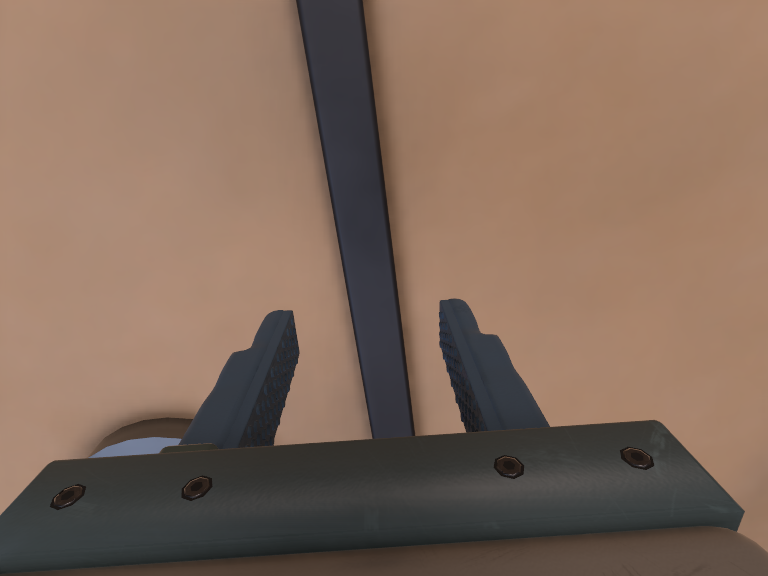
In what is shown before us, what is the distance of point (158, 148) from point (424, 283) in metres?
0.15

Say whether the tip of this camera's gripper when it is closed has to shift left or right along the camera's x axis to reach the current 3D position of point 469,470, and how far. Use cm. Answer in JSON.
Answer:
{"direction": "right", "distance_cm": 2.0}

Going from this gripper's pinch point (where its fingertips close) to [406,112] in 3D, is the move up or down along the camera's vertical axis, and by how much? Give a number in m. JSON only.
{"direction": "up", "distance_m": 0.100}

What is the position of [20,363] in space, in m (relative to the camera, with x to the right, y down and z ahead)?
(-0.219, 0.045, 0.249)

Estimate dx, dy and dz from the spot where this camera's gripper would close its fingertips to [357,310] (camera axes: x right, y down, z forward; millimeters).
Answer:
(-8, -3, 66)

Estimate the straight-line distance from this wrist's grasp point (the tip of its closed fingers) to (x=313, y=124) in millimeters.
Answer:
106

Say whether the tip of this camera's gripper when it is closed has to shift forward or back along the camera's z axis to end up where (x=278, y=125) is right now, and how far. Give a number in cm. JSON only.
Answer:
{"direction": "forward", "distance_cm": 3.9}

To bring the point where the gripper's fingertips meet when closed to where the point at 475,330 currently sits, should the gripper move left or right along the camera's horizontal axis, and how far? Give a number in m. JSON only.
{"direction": "right", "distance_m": 0.036}

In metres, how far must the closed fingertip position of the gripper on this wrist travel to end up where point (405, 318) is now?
0.08

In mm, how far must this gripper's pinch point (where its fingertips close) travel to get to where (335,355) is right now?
97

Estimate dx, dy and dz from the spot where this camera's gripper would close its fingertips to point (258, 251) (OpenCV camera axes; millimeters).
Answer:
(-62, -35, 63)

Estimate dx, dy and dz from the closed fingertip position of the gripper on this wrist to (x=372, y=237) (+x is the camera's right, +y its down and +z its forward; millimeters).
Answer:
(0, -41, 50)

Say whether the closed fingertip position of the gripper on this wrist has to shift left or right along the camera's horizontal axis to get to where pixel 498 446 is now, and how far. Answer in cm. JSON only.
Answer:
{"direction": "right", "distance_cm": 2.6}

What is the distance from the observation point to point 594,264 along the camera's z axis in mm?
235

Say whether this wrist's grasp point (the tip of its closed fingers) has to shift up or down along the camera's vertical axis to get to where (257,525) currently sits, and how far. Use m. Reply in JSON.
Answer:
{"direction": "down", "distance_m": 0.019}

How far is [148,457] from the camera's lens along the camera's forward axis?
0.07m

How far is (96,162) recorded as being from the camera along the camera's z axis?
206 mm

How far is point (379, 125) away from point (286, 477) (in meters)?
0.17

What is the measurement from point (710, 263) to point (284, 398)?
0.808 feet

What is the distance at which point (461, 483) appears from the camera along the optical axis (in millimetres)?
65
